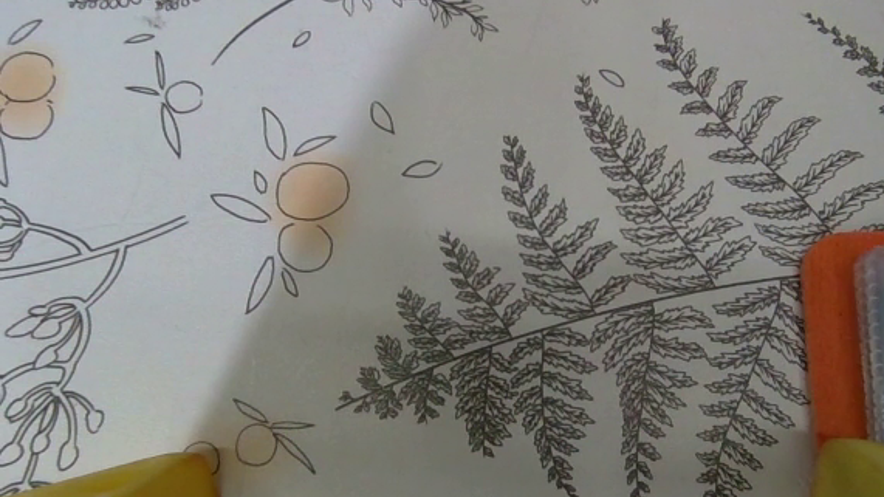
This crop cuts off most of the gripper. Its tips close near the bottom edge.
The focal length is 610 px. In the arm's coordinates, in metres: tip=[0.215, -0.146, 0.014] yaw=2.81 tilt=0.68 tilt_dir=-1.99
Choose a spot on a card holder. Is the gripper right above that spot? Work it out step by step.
Card holder: at (830, 332)
Going straight down, the gripper lands at: (510, 472)
Error right in the image ≈ 0.053 m
Error up in the image ≈ 0.021 m
Image right, in the arm's axes = (cos(yaw), sin(yaw)) = (cos(2.81), sin(2.81)) = (-0.946, 0.326)
Image up, in the arm's axes = (-sin(yaw), cos(yaw)) = (-0.326, -0.946)
Move = error right × image right + error up × image up = 0.053 × (-0.946, 0.326) + 0.021 × (-0.326, -0.946) = (-0.057, -0.003) m
Target = tip + move = (0.215, -0.146) + (-0.057, -0.003) = (0.158, -0.149) m
Length of the move = √((-0.057)² + (-0.003)²) = 0.057 m
Lined up (within 0.02 m)? 0.057 ≥ 0.02, so no
